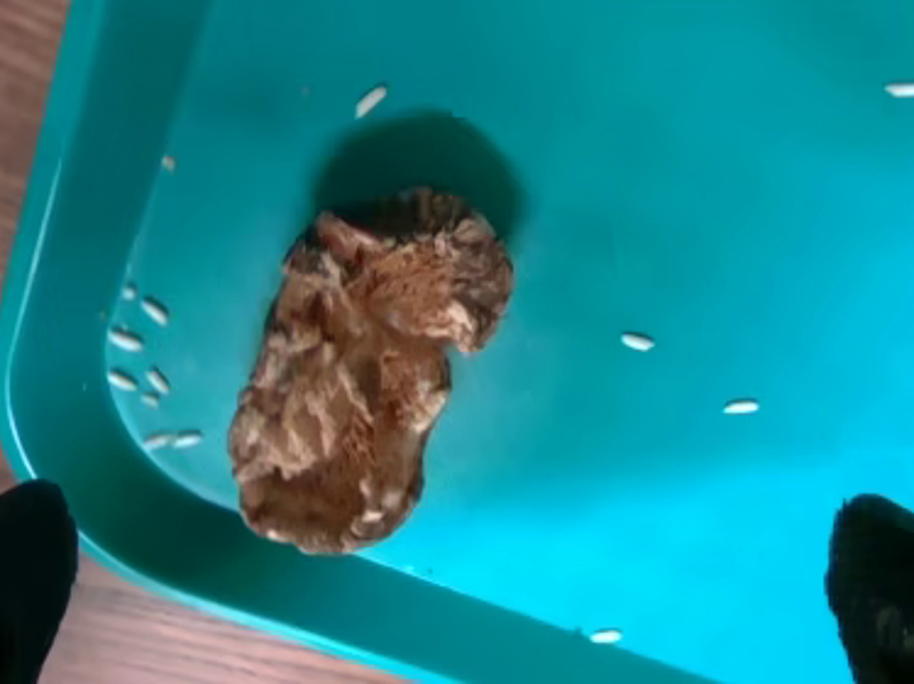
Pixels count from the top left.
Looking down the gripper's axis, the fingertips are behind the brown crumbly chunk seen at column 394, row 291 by 5 centimetres.
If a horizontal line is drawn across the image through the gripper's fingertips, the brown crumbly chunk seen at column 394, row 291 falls above it.
